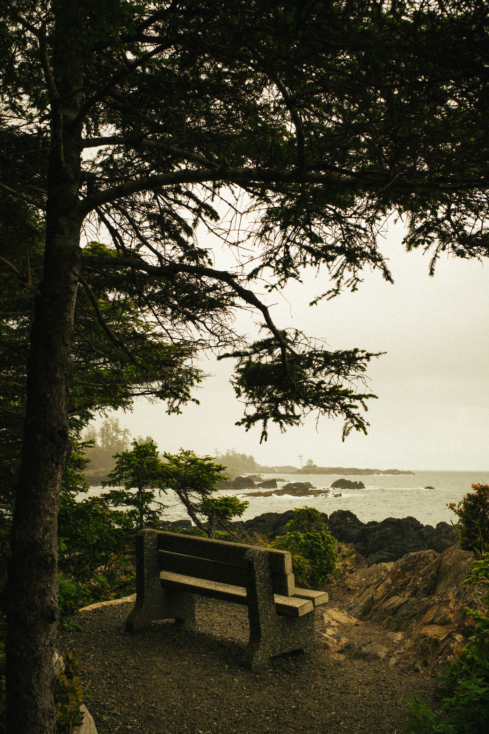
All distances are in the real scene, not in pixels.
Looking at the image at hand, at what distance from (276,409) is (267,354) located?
0.51 meters

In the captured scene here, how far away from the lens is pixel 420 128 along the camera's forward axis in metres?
2.85

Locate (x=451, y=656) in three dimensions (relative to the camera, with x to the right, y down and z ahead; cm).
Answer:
(220, 307, 506)

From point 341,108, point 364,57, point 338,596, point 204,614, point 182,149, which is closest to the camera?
point 364,57

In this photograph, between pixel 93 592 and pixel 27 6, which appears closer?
pixel 27 6

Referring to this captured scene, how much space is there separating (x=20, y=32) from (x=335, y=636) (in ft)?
22.2

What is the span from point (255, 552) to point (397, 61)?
424cm

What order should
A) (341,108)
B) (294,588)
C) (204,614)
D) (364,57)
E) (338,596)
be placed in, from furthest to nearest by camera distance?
(338,596) > (204,614) > (294,588) > (341,108) > (364,57)

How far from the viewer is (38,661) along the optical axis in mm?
2840

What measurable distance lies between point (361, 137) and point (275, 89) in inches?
27.6

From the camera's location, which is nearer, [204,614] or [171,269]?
[171,269]

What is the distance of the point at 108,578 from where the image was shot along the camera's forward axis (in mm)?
9369

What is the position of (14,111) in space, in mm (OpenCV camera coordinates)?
(-1774, -1967, 4052)

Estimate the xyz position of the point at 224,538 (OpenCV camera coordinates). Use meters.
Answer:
(-0.39, 3.39, 9.74)

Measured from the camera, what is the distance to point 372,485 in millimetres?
68188

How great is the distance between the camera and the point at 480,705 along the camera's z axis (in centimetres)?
339

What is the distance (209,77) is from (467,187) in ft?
6.07

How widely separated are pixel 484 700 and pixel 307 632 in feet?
7.19

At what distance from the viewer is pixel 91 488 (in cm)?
3600

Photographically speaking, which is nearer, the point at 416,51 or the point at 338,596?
the point at 416,51

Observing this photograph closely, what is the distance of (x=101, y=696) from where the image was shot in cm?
415

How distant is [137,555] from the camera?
5.95 m

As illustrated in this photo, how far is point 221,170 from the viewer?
3.39 metres
